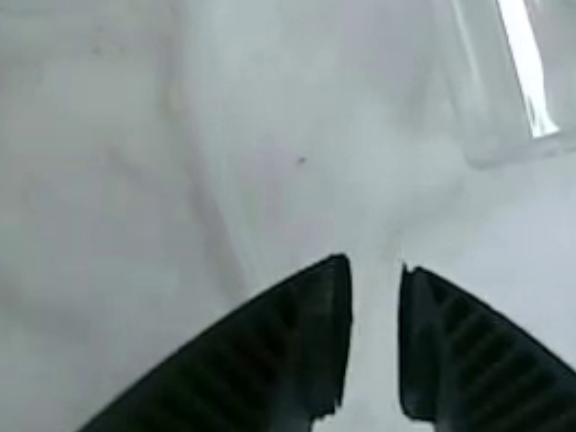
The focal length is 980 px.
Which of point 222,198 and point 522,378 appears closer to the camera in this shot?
point 522,378

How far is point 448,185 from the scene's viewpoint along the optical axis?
0.171 m

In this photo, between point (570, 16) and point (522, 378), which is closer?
point (522, 378)

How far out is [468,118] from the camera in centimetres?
17.1

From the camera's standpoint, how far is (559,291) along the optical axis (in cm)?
17.0

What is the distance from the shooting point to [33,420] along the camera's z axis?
174 mm

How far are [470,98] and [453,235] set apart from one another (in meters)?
0.025

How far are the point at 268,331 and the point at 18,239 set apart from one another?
0.069 meters

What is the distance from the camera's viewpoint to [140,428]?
0.104 meters

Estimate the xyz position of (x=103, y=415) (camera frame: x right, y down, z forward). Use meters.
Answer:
(-0.019, 0.021, 0.106)

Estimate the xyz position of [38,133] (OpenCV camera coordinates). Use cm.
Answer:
(-4.2, -1.4, 17.6)

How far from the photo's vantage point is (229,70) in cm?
17.4

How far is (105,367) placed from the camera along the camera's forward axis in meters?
0.174

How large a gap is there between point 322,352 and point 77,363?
0.067 meters

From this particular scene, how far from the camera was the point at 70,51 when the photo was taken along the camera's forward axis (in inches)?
6.93

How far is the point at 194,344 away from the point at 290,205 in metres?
0.058

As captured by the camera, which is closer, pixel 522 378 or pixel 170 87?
pixel 522 378

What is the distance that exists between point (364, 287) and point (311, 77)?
0.126ft

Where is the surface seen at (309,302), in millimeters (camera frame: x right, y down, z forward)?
(3, 11, 127)

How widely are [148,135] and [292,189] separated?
1.04 inches

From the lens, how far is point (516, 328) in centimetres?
12.0
